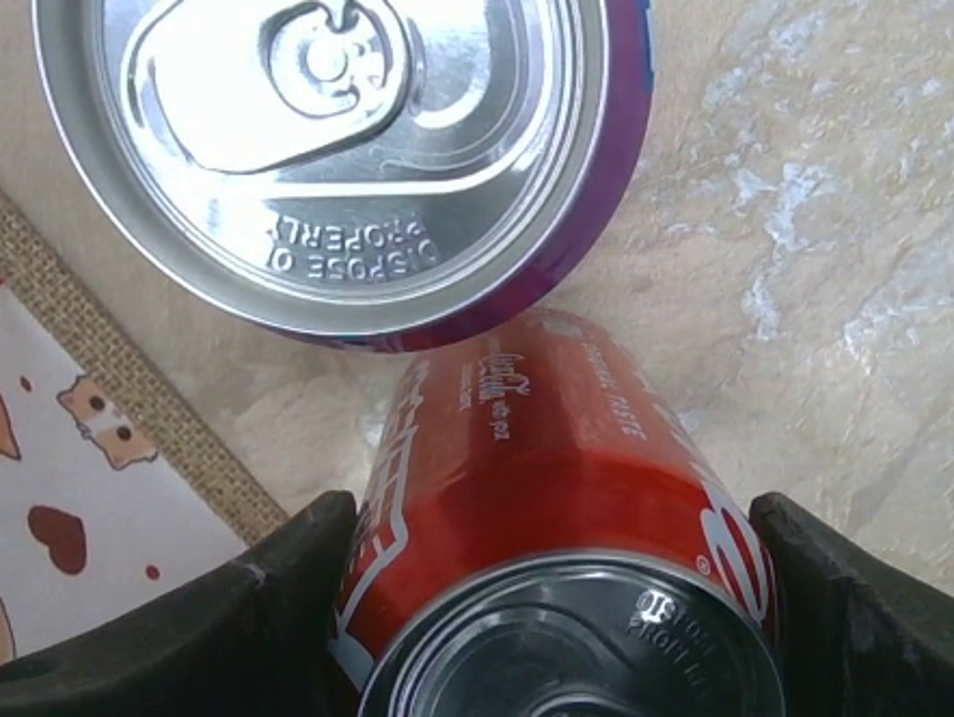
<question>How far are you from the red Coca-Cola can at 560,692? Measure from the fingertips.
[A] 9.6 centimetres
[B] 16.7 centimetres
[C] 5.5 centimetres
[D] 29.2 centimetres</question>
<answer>[C] 5.5 centimetres</answer>
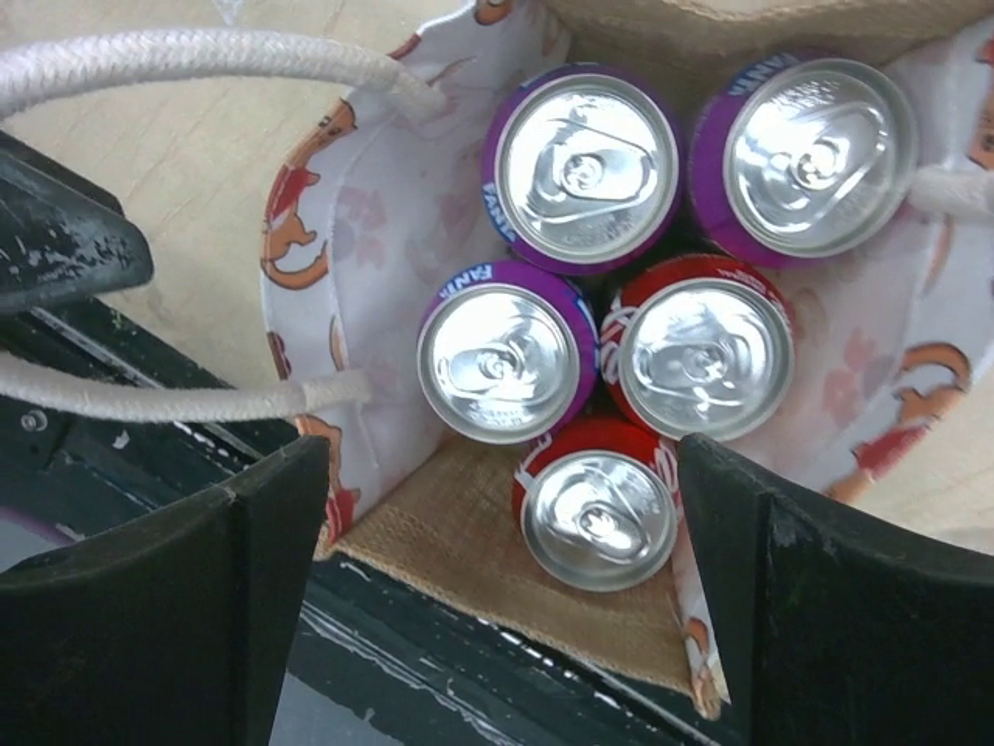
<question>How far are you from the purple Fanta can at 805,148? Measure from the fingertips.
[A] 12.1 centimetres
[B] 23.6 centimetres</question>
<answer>[A] 12.1 centimetres</answer>
